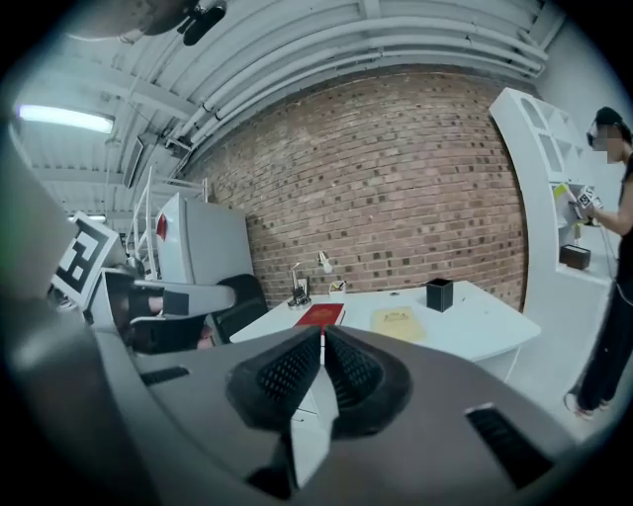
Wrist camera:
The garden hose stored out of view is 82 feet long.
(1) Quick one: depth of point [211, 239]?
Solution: Roughly 80.6 cm from the viewpoint.
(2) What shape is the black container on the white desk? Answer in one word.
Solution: Cube
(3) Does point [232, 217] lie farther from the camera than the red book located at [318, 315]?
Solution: Yes.
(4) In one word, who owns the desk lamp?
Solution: Unknown
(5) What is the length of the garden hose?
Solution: 82 feet
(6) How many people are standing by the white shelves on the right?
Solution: There is one person standing by the shelves.
